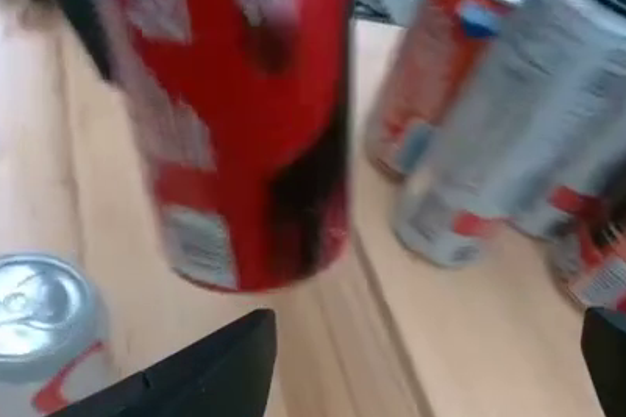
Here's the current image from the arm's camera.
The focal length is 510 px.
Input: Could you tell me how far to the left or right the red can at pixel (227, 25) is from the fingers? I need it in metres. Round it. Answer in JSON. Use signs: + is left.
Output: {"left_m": 0.05}
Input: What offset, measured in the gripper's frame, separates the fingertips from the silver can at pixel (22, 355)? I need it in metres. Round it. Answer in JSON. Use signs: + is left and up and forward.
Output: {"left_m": 0.16, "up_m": -0.06, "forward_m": 0.08}
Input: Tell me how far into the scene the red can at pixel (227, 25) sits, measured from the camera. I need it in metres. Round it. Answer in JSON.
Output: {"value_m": 0.11}
